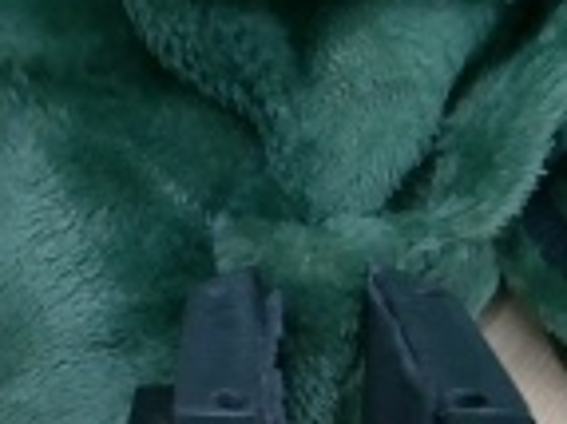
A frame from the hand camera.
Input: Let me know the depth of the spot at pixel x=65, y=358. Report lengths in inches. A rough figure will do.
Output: The camera is 4 in from the spot at pixel x=65, y=358.
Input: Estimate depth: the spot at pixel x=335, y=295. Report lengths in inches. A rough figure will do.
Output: It's roughly 4 in from the lens.
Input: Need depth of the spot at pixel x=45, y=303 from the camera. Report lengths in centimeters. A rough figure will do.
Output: About 11 cm.
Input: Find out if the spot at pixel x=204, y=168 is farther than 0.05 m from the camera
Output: Yes.
